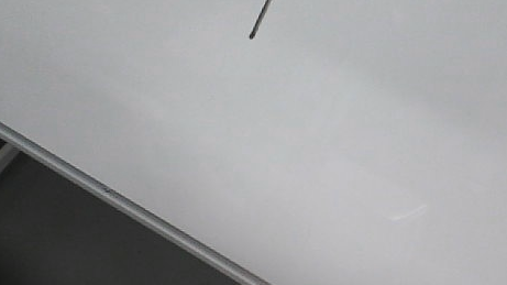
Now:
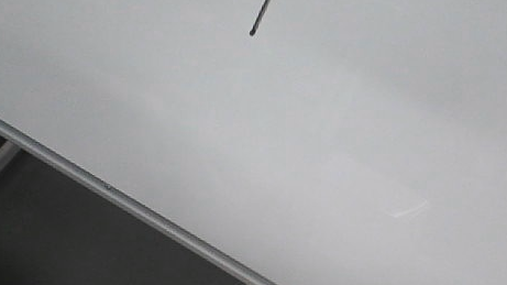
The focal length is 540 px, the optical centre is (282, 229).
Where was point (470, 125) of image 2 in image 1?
[496, 156]
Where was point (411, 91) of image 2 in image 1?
[452, 104]
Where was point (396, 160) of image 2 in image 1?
[414, 163]
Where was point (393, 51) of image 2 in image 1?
[448, 58]
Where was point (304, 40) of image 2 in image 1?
[363, 15]
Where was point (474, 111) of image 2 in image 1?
[506, 144]
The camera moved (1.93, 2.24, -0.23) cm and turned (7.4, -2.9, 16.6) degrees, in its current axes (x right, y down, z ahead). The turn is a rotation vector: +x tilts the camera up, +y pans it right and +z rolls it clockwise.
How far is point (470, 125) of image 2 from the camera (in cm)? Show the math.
Match in image 1: (496, 156)
Lens distortion: small
Corrected for the turn = (496, 156) rotated by (-7.4, 2.9, -16.6) degrees = (504, 162)
Shift in y = 162 - 125 = 37 px
Pixels from centre = 162 - 229 = -67 px
Depth = (focal length · move down - pixels from centre · move ahead) / shift = (540 · 2.24 - (-67) · (-0.23)) / 37 = (1209.6 - 15.41) / 37 = 1194.19 / 37 = 32.3 cm
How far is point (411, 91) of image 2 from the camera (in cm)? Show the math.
Match in image 1: (452, 104)
Lens distortion: small
Corrected for the turn = (452, 104) rotated by (-7.4, 2.9, -16.6) degrees = (444, 127)
Shift in y = 127 - 91 = 36 px
Pixels from centre = 127 - 229 = -102 px
Depth = (focal length · move down - pixels from centre · move ahead) / shift = (540 · 2.24 - (-102) · (-0.23)) / 36 = (1209.6 - 23.46) / 36 = 1186.14 / 36 = 32.9 cm
